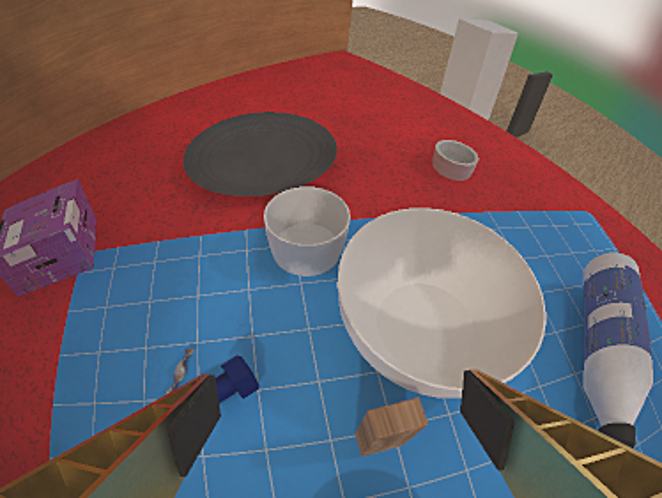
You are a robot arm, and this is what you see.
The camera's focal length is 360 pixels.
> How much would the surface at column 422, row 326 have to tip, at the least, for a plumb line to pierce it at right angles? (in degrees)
0
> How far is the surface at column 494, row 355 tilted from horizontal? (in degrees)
45
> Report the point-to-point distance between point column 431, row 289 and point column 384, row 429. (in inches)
5.8
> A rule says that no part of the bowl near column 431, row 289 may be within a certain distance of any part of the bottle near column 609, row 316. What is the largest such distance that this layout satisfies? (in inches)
2.4
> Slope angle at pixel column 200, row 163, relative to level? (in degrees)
24
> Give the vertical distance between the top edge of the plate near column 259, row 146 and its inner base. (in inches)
0.5
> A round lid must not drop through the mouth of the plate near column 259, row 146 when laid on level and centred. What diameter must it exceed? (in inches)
6.3
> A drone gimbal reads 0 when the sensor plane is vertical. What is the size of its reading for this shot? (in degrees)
48
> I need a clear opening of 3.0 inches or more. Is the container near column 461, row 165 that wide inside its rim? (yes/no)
no
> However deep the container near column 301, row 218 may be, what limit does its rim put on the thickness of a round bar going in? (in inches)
2.5
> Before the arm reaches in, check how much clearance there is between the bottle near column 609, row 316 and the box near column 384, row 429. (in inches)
5.5
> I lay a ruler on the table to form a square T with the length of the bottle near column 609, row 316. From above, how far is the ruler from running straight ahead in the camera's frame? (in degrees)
66
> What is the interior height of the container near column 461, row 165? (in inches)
0.8
